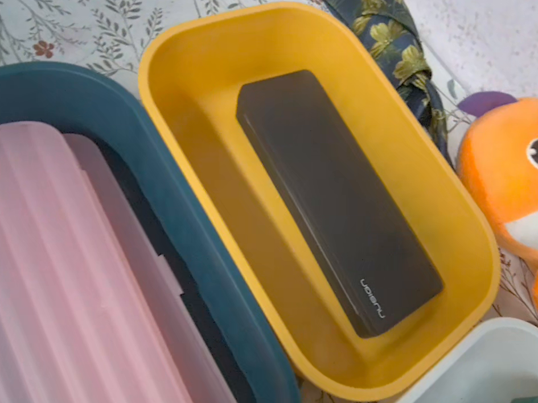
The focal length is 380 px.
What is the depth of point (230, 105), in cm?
29.9
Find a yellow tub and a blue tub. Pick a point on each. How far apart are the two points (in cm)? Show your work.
Yellow tub: pixel (190, 171), depth ~ 20.8 cm
Blue tub: pixel (143, 154), depth ~ 22.4 cm
Gap in the image plane ~ 3.4 cm
Depth gap = 22.4 - 20.8 = 1.6 cm
Total distance = sqrt(gap in the image plane**2 + depth gap**2) = sqrt(3.4**2 + 1.6**2) = 3.8 cm
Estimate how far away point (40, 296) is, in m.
0.181
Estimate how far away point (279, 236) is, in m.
0.278
